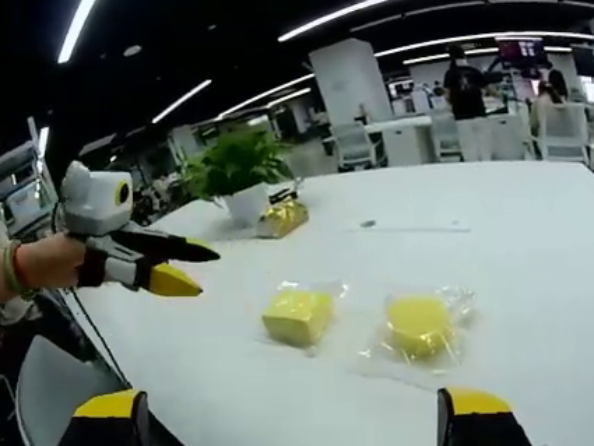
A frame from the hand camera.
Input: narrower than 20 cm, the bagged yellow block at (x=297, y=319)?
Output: yep
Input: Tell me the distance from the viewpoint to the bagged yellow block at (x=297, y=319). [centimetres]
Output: 38.8
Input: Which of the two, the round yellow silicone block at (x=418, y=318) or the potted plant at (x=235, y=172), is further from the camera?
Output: potted plant
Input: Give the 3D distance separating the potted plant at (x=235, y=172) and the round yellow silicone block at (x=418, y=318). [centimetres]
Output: 75.0
